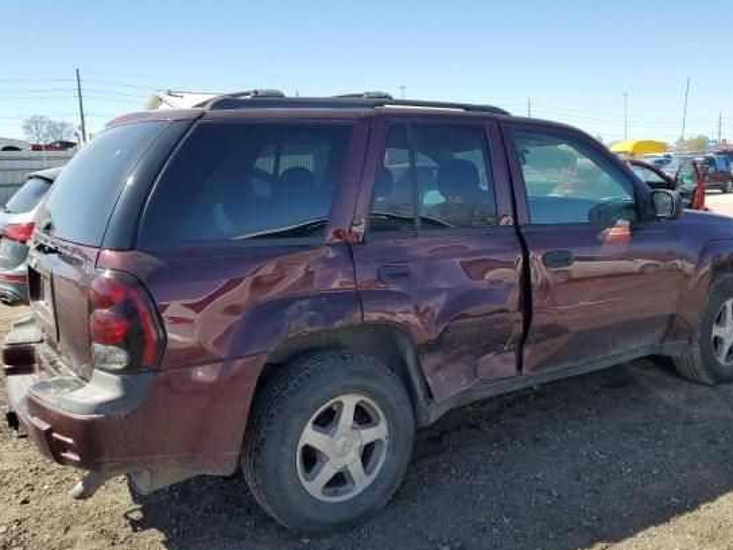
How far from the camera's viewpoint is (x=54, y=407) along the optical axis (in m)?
2.61

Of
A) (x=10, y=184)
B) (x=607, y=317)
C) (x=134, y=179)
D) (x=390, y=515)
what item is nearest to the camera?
(x=134, y=179)

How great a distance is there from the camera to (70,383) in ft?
9.00

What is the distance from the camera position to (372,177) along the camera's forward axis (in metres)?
3.07

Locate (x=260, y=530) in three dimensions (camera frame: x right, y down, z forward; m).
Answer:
(-0.49, 1.19, 3.04)

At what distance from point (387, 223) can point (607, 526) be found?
173 centimetres

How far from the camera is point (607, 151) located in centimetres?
400

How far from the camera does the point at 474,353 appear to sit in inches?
131

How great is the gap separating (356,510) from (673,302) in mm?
2497

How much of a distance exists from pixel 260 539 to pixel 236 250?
133cm

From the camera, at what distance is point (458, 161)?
3.42m

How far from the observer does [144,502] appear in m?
3.33

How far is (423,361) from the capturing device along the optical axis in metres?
3.15

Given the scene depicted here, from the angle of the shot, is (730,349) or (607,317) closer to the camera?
(607,317)

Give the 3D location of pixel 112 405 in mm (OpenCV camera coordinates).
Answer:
(-969, 496, 2494)

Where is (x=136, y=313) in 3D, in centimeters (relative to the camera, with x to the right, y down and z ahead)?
(-87, 14, 247)

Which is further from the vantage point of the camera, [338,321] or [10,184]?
[10,184]

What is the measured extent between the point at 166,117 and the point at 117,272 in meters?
0.78

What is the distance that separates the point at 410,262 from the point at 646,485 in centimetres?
170

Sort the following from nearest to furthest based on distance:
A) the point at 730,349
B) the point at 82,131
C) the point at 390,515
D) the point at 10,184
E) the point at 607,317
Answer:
1. the point at 390,515
2. the point at 607,317
3. the point at 730,349
4. the point at 10,184
5. the point at 82,131

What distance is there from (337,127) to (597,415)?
254 centimetres

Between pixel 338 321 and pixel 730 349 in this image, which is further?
pixel 730 349

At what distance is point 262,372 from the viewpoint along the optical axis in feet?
9.41
